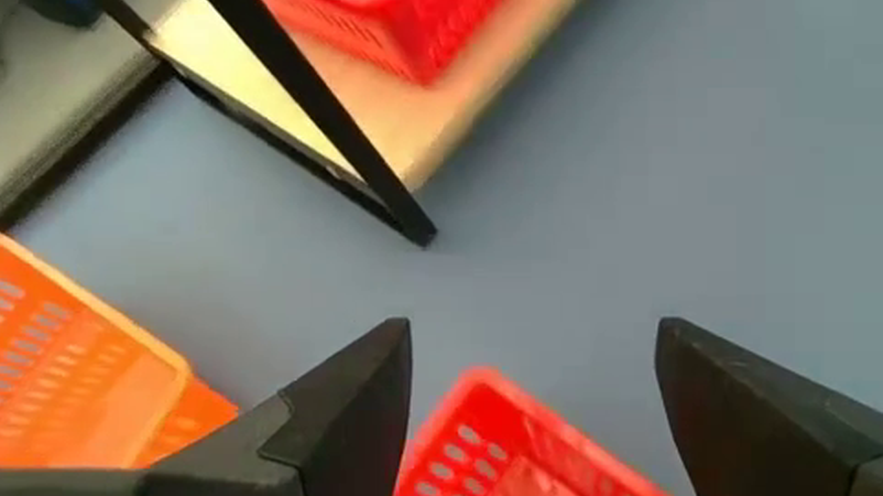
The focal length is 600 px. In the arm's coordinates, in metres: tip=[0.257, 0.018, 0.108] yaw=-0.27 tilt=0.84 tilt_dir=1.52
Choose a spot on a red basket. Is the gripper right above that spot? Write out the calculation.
Red basket: pixel (526, 489)
Spot straight below the gripper: (570, 419)
Error right in the picture ≈ -0.022 m
Error up in the picture ≈ -0.014 m
Picture right, in the arm's axes = (cos(yaw), sin(yaw)) = (cos(-0.27), sin(-0.27)) = (0.964, -0.267)
Picture up, in the arm's axes = (-sin(yaw), cos(yaw)) = (0.267, 0.964)
Move = error right × picture right + error up × picture up = -0.022 × (0.964, -0.267) + (-0.014) × (0.267, 0.964) = (-0.025, -0.008) m
Goal = tip + move = (0.257, 0.018) + (-0.025, -0.008) = (0.232, 0.010) m
Length of the move = √((-0.025)² + (-0.008)²) = 0.026 m
Lined up (within 0.02 m)? 0.026 ≥ 0.02, so no
